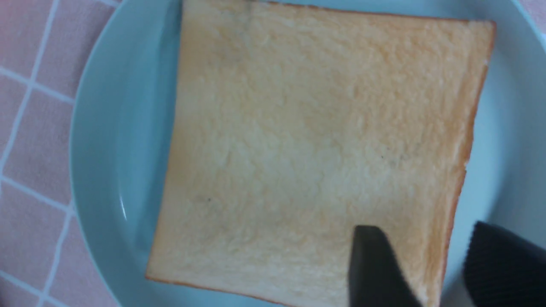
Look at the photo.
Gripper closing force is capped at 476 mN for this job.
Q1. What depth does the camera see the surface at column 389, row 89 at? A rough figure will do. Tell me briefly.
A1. Depth: 15cm.

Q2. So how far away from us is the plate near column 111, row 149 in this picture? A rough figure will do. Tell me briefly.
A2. Depth: 19cm.

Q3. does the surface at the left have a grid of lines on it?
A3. Yes, pale grid lines.

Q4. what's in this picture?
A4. A slice of bread on a light blue plate, seen from above, with dark gripper tips at the lower right.

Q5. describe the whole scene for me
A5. A square slice of bread, pale with a browner crust edge, lies flat on a light blue plate. The plate sits on a pinkish surface with a pale grid of lines, like tiles or a checked cloth. Dark, blurry gripper fingertips show at the lower right.

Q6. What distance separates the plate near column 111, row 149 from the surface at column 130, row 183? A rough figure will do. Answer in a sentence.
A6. It's about 2cm.

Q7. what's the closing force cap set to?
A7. 476 mN

